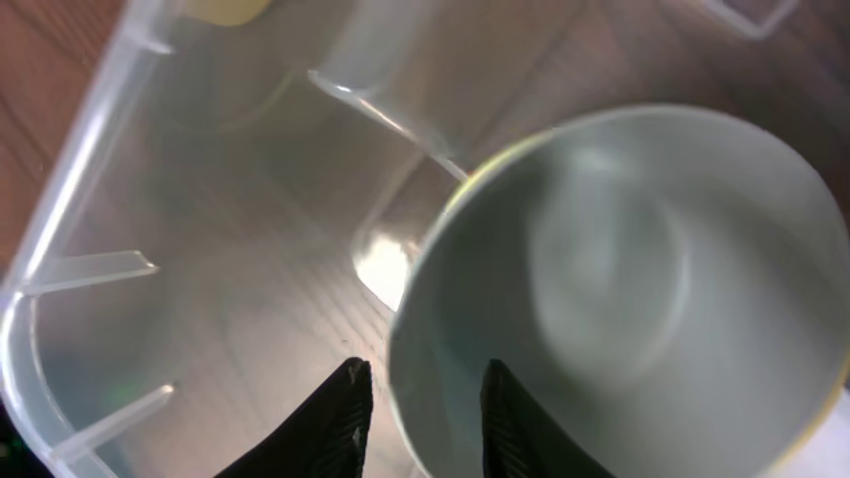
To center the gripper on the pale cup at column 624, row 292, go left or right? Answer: Going by the photo, right.
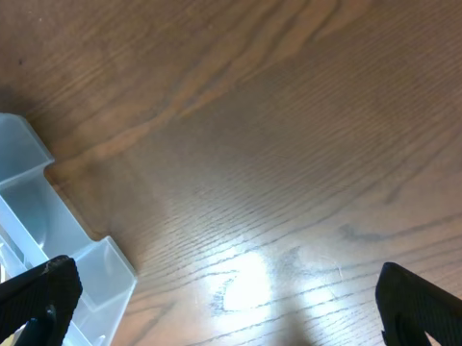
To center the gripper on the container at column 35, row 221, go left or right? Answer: Going by the photo, left.
